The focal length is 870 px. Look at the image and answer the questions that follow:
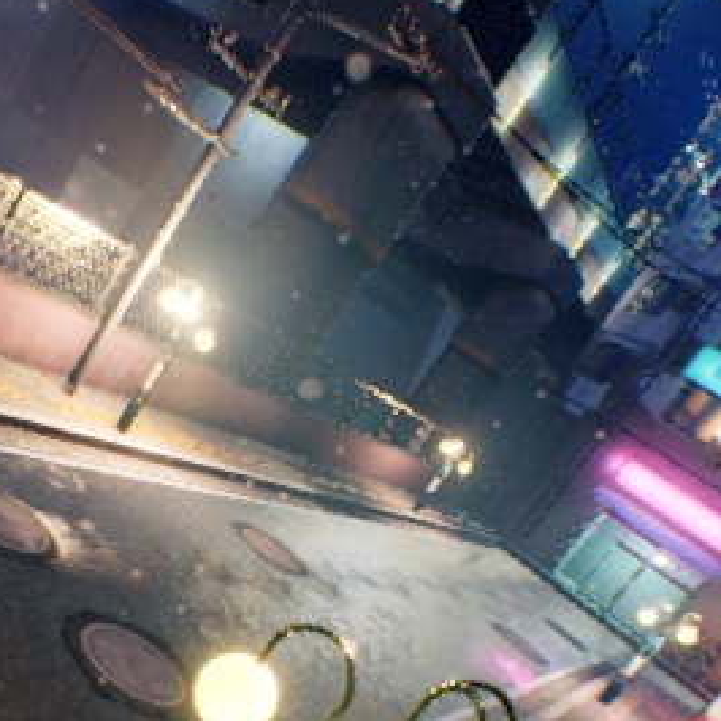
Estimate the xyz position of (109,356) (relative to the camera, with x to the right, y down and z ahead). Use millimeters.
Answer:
(-4142, -47, 13993)

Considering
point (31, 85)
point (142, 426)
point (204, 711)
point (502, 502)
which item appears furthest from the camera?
point (502, 502)

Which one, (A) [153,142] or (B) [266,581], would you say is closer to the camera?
(B) [266,581]

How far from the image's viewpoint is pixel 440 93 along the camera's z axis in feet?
67.6

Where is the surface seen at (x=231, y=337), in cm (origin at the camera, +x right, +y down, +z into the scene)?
(-307, -45, 2029)

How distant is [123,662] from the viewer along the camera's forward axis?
6.75 metres

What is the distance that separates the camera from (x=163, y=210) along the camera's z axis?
97.4 ft

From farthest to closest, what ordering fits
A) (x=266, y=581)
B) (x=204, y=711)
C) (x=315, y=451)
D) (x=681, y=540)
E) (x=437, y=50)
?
(x=681, y=540)
(x=315, y=451)
(x=437, y=50)
(x=266, y=581)
(x=204, y=711)

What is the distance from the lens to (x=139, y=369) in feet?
48.5

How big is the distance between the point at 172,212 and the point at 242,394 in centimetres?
589

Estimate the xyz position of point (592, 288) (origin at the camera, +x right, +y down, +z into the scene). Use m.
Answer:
(9.03, -2.48, 38.98)

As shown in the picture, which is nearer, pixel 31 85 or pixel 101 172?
pixel 31 85

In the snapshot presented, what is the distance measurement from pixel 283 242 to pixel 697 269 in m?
20.6

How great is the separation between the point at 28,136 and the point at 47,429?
52.2ft

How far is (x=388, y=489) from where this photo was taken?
86.9 feet

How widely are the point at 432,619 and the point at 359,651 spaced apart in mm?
4664

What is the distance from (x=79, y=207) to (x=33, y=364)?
15204 mm

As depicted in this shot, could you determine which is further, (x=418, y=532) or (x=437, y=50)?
(x=418, y=532)

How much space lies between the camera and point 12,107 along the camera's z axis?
76.3 feet

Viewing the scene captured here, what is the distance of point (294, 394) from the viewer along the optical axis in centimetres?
4774

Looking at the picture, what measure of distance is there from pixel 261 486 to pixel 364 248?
7581 millimetres

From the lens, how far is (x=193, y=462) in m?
13.9

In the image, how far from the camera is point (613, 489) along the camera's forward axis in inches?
1360
